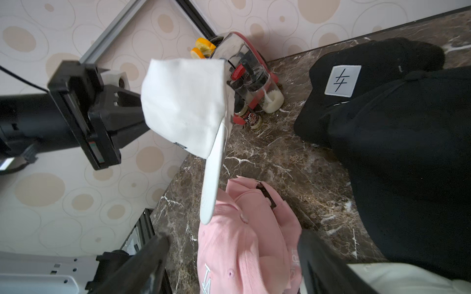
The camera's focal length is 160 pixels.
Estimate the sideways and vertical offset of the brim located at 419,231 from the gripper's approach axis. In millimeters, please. right by 198, down by 67
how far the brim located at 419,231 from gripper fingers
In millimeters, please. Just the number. 217
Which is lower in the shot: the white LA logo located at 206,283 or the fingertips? the white LA logo located at 206,283
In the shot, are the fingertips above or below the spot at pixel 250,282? above
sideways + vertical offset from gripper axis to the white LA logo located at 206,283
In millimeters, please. left by 37, down by 157
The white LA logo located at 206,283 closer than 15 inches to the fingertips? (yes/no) yes
